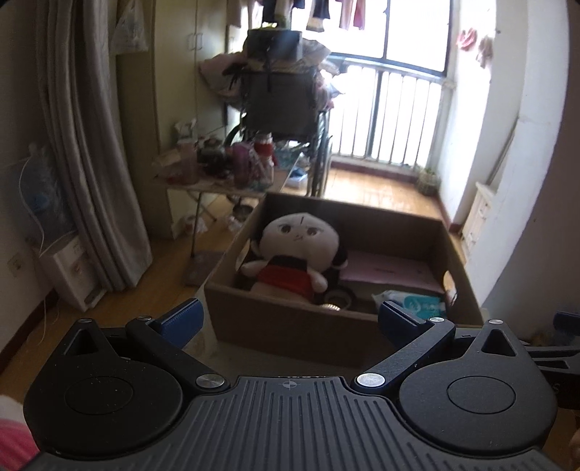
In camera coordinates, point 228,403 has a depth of 5.4 cm.
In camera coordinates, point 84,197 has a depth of 77.6 cm.
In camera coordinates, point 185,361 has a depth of 7.1 cm.
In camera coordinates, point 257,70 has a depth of 104.2 cm.
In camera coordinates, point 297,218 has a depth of 49.8 cm.
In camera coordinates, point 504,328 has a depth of 7.7 cm.
